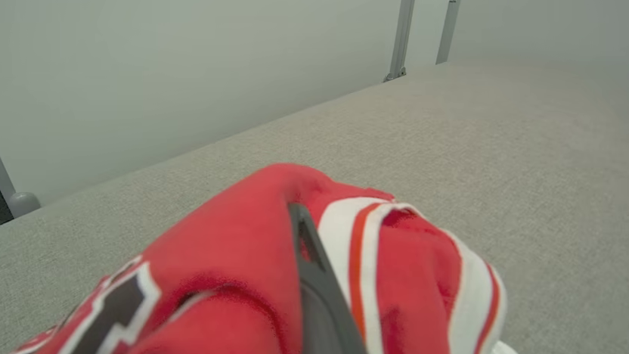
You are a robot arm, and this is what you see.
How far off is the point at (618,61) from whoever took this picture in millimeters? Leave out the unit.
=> 856
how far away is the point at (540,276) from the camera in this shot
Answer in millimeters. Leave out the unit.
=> 265
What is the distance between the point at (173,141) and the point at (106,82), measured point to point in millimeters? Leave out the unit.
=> 170
